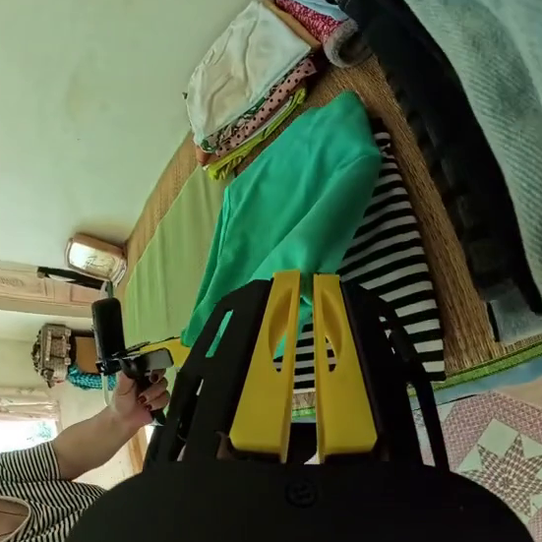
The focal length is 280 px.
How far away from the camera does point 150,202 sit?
128.9 centimetres

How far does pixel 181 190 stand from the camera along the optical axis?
989 mm

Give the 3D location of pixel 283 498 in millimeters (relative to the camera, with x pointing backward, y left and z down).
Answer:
(-42, -1, 43)

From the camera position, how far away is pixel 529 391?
1.729 ft

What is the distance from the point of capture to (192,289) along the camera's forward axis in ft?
2.679

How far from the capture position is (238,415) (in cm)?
6.5

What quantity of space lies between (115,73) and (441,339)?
3.726 feet

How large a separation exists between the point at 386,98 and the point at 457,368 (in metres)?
0.390

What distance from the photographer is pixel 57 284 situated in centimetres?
192.2

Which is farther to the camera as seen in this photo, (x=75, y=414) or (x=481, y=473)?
(x=75, y=414)

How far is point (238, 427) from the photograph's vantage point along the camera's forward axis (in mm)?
62

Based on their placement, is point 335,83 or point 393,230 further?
point 335,83

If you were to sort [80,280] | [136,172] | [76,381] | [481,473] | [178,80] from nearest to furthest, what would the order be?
[481,473] < [178,80] < [136,172] < [80,280] < [76,381]

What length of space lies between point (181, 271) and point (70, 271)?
1.368 meters

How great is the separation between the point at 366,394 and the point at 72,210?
62.24 inches

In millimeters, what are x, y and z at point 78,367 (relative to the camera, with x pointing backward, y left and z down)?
(-2435, 2059, 978)

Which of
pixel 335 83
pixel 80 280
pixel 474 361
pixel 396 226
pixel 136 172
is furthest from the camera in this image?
pixel 80 280

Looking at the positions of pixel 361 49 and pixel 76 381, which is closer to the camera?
pixel 361 49

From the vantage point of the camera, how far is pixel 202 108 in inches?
20.53

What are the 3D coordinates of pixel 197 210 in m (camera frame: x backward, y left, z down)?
(-0.867, 0.240, -0.195)

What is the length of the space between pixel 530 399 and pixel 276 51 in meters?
1.103

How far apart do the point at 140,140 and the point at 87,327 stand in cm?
244.2

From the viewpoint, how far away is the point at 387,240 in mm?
316
